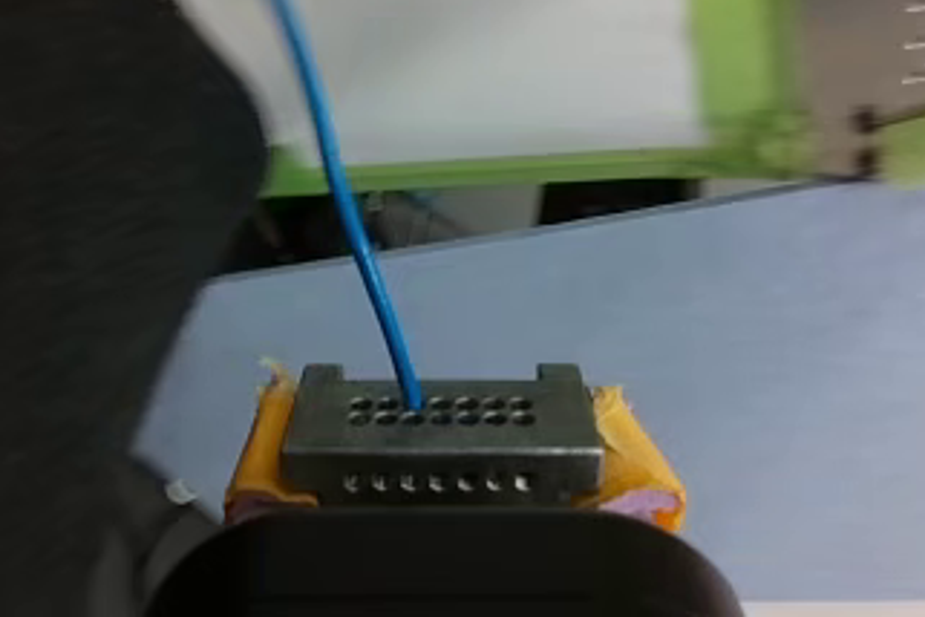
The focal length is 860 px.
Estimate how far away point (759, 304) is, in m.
0.510
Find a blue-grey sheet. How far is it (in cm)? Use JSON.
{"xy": [805, 318], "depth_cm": 51.7}
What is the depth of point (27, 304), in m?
0.409
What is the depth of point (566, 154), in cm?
47.5
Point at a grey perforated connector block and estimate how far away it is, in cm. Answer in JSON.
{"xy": [499, 445], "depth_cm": 11.0}
